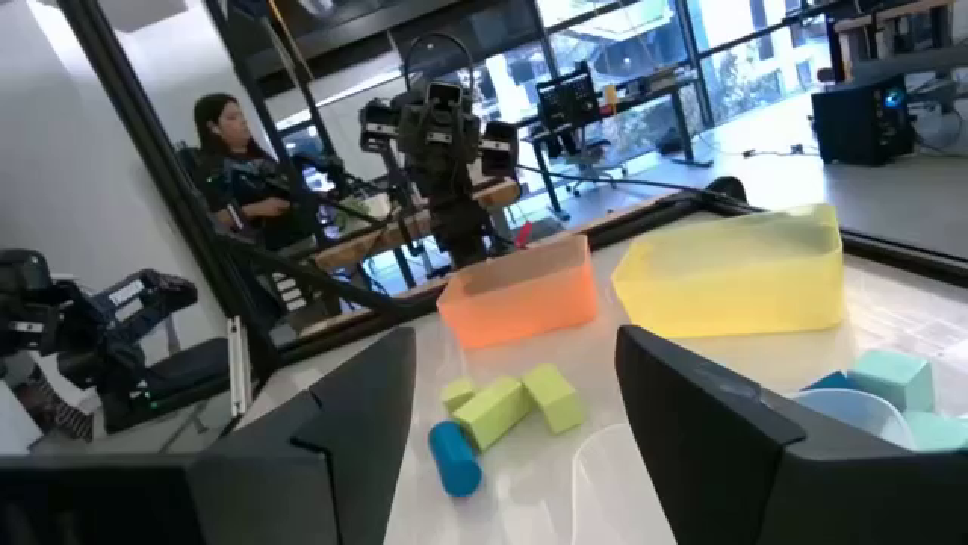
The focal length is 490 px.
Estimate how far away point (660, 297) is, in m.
0.448
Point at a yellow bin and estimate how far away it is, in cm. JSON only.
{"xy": [743, 273], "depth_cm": 40.3}
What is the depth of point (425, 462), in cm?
42.2
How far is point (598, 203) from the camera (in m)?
4.050
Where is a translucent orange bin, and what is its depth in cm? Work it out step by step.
Location: (521, 288)
Endpoints: (438, 313), (594, 274)
Size in pixels = √((594 - 438)² + (313 - 274)²) = 161 px
True size ≈ 18.3 cm
Depth = focal length · true size / size in pixels = 490 · 18.3 / 161 = 55.7 cm
